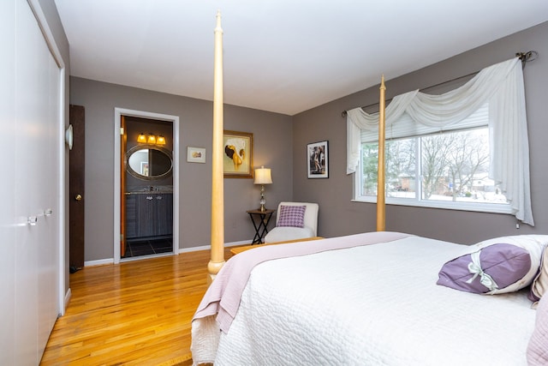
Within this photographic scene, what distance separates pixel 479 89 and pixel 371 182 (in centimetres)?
163

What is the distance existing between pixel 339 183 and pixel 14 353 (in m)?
3.75

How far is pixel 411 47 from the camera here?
2582mm

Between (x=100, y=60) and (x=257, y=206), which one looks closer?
(x=100, y=60)

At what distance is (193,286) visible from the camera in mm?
2777

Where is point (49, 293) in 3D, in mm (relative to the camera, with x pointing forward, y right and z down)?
(1830, -1565, 769)

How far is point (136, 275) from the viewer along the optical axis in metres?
3.10

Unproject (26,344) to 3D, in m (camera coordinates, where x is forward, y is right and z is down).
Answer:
(1.34, -1.26, 0.82)

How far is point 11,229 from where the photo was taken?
1174 millimetres

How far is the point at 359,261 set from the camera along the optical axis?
4.37ft

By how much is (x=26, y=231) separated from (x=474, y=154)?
11.8ft

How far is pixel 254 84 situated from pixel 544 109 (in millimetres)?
2922

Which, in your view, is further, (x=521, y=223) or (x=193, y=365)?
(x=521, y=223)

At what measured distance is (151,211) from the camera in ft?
16.7

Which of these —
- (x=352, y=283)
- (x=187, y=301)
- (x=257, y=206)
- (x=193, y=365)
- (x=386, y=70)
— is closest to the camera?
(x=352, y=283)

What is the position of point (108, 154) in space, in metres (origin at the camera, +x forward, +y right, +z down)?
(3.52, -2.22, -0.38)

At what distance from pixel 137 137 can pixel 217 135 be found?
444 cm

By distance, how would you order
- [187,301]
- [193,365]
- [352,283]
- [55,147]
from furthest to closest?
[187,301] > [55,147] > [193,365] > [352,283]

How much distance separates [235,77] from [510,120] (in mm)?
2841

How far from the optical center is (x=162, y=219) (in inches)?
205

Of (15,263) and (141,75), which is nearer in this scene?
(15,263)

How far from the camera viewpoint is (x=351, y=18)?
2.13 m

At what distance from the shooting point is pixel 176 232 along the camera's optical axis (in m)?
3.96
